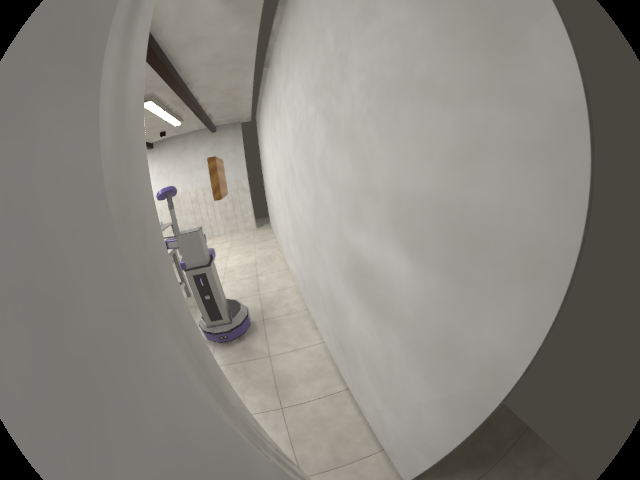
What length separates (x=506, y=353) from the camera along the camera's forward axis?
272 mm

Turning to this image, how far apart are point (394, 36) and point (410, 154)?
0.317m

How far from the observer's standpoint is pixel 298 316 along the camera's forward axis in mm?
2442

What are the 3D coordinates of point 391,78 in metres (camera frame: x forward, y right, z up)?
(0.432, 0.180, 0.407)

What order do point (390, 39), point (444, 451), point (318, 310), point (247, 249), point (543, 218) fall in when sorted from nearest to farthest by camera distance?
point (543, 218) → point (390, 39) → point (444, 451) → point (318, 310) → point (247, 249)

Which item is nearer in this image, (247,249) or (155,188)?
(247,249)

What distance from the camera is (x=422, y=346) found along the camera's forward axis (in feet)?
1.790

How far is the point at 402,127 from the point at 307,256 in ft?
5.112

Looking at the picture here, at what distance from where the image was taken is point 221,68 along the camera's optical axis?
2.148m

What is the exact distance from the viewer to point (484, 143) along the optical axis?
0.893ft

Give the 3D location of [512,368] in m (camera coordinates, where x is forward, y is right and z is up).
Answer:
(0.252, 0.364, -0.243)

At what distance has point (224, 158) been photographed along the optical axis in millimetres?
5547

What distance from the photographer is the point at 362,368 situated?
3.562 feet

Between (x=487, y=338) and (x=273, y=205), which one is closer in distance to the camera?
(x=487, y=338)

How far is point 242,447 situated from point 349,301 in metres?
0.970

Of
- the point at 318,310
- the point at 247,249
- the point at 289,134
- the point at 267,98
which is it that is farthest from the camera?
the point at 247,249

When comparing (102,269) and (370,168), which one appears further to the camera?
(370,168)

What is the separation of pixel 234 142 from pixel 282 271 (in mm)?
4193

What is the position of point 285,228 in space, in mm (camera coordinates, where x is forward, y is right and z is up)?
(3094, -488, 163)

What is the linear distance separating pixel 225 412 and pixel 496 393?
0.508m

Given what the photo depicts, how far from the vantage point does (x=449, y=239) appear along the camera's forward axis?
408mm

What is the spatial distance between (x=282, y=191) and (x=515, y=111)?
2.624 m

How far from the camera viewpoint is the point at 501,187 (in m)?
0.265
